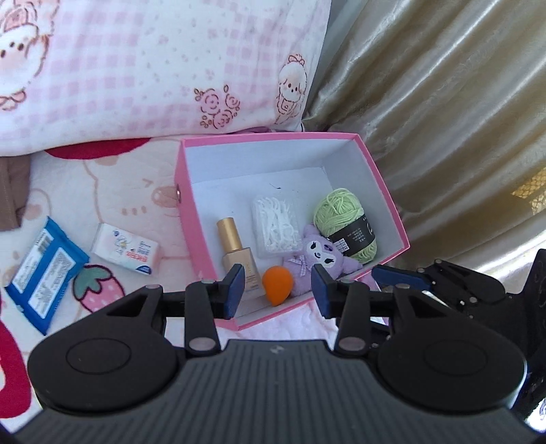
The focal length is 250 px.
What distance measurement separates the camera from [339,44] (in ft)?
1.76

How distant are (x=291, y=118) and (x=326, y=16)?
0.25m

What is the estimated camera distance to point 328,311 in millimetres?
104

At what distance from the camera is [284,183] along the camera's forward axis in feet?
1.42

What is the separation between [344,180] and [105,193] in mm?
388

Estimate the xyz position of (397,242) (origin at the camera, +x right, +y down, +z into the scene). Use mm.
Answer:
(191, 50, 364)

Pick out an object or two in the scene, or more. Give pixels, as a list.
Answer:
- blue packet [45,269]

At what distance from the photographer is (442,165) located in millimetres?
530

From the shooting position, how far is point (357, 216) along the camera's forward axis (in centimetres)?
36.7

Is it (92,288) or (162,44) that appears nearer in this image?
(92,288)

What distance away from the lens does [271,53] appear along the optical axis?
38.0cm

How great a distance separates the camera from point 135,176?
0.32 m

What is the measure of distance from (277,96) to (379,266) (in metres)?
0.34

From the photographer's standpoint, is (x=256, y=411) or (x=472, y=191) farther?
(x=472, y=191)

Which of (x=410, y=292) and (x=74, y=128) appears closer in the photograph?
(x=410, y=292)

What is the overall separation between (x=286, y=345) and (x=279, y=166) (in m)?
0.37

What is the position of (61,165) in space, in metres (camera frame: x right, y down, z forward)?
(-0.309, -0.064, 0.266)

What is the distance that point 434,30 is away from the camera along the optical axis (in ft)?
1.31
